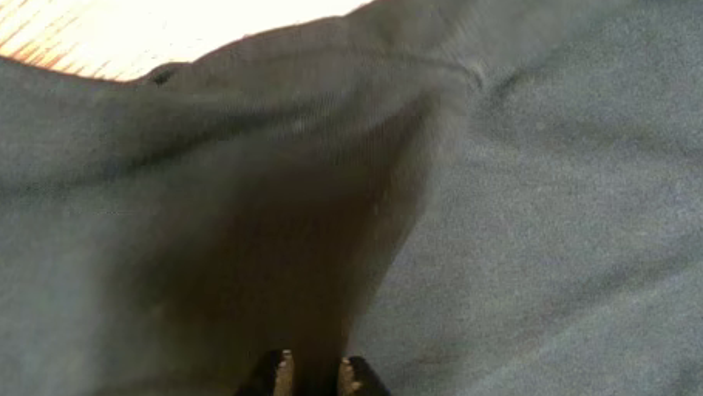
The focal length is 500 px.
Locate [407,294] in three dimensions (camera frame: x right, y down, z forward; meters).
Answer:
(0.018, 0.032, 0.169)

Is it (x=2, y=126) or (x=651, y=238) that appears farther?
(x=651, y=238)

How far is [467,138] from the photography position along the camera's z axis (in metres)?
0.16

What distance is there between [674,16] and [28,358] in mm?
239

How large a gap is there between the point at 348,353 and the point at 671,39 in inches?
5.74

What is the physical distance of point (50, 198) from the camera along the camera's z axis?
156 millimetres

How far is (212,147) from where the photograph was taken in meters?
0.16

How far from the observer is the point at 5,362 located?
159mm

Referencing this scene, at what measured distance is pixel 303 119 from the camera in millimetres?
157

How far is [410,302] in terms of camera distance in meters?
0.17

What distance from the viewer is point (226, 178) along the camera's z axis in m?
0.16

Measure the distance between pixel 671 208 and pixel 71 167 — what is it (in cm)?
19.4

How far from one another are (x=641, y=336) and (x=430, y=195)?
8.6 centimetres

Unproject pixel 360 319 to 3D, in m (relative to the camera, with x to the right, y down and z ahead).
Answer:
(0.003, 0.040, 0.168)

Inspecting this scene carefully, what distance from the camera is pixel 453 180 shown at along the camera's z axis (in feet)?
0.55

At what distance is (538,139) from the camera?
0.16 meters

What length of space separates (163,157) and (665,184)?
0.532 feet

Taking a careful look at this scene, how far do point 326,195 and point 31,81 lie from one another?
100 mm

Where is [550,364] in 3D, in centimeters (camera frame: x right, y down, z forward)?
(6.6, 5.5, 17.1)
